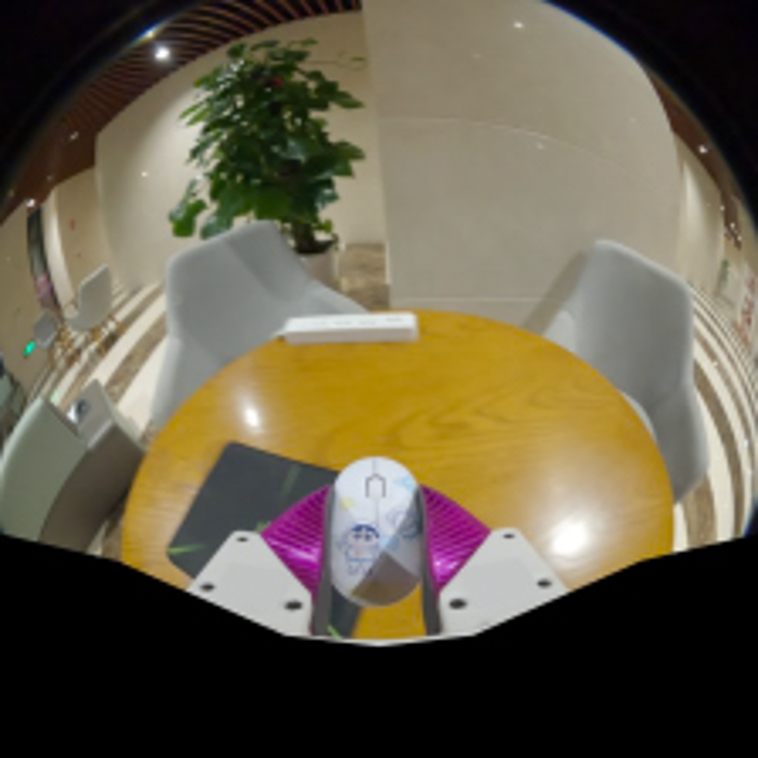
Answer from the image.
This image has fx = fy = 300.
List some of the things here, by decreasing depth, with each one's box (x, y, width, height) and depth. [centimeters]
gray chair: [152, 220, 213, 206], 96.1 cm
white power strip: [277, 311, 143, 34], 52.7 cm
black mouse pad: [166, 443, 193, 193], 32.5 cm

